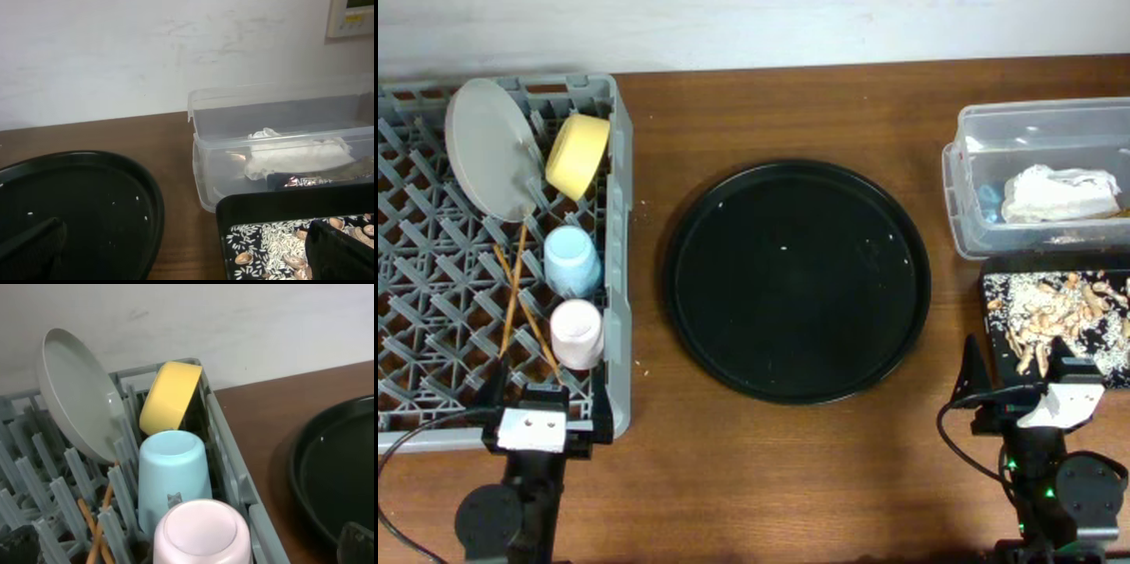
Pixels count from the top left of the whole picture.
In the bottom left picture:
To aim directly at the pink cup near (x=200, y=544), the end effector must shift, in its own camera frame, down.
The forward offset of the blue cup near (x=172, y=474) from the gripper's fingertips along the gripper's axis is 138 millimeters.
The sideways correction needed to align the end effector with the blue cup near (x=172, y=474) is 15 millimeters left.
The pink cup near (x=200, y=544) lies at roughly 174 millimeters from the camera.
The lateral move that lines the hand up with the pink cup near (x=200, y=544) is 6 millimeters right.
